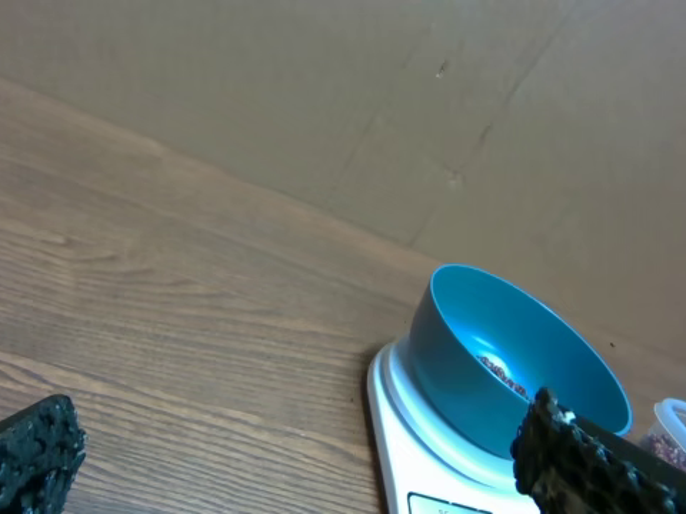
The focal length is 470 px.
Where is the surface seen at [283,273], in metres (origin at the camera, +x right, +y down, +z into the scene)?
(-0.060, 0.016, 0.464)

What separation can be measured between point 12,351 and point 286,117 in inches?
16.36

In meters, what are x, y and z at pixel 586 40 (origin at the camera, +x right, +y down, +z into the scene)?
(0.294, -0.262, 0.580)

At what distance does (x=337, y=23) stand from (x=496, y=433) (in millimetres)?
454

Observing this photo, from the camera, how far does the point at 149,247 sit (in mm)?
392

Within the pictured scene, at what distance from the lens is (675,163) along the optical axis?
686 millimetres

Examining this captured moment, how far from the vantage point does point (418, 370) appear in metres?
0.336

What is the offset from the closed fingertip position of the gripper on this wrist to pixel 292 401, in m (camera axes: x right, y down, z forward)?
(-0.029, 0.071, 0.239)

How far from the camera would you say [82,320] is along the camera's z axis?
11.64 inches

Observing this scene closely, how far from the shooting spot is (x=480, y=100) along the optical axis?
1.974 feet

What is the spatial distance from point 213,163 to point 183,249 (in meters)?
0.214

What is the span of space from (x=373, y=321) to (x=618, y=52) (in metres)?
0.458

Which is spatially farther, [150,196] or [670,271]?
[670,271]

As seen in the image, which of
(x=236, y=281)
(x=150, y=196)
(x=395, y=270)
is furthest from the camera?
(x=395, y=270)

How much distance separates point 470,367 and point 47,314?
275 millimetres

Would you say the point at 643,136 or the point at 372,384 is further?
the point at 643,136

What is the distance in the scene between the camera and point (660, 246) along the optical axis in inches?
30.00

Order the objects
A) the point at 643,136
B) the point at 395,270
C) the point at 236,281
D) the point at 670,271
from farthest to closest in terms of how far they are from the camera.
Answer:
the point at 670,271
the point at 643,136
the point at 395,270
the point at 236,281

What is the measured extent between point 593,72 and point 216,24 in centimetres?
46.6

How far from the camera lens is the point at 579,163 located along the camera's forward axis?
66.7cm

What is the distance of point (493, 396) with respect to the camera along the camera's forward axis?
300 mm

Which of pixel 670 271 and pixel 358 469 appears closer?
pixel 358 469

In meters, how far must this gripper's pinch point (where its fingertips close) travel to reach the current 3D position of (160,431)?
0.206

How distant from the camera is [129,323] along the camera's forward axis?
314mm

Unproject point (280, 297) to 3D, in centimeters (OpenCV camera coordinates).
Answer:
(-5.8, 3.8, 42.9)

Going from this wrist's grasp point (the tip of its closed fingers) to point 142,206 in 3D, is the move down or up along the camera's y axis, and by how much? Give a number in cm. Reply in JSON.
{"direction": "up", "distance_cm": 8.3}

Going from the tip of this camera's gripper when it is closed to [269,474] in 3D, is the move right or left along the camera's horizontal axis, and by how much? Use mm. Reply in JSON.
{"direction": "left", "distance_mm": 37}
